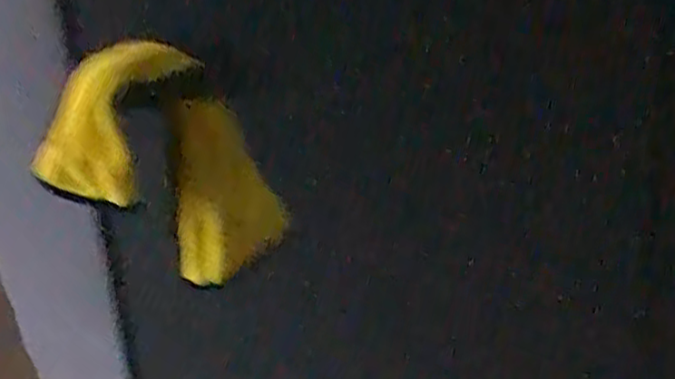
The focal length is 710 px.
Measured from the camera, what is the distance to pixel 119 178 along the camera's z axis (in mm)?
589

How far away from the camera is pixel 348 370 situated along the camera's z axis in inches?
23.65

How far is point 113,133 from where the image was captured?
575 millimetres

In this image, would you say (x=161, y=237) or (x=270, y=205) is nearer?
(x=270, y=205)

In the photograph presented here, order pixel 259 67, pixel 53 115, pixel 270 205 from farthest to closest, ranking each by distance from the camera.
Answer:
pixel 53 115 > pixel 270 205 > pixel 259 67

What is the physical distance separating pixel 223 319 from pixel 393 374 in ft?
0.57

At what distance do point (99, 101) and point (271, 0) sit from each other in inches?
9.61

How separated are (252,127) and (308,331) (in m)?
0.20

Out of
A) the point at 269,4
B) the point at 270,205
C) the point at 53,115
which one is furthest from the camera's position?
the point at 53,115

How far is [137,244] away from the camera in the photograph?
633mm

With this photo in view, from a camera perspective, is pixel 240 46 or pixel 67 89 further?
pixel 67 89

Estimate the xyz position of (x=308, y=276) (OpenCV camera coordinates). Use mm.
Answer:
(-23, 70, 567)

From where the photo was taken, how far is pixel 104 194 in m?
0.60

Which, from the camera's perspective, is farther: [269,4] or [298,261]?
[298,261]

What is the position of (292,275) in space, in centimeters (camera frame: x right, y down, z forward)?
(-3.7, 7.0, 57.8)

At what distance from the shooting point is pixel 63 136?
59.6cm

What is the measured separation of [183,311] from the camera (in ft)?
2.21

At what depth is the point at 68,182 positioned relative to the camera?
60.3 centimetres

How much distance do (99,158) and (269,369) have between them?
243 millimetres

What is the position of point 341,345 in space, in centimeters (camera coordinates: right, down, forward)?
(0.3, 13.0, 58.9)

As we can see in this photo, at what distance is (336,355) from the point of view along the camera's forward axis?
1.963ft

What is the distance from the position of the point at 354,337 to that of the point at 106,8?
0.33m

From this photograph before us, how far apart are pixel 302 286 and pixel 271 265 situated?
3.2 centimetres
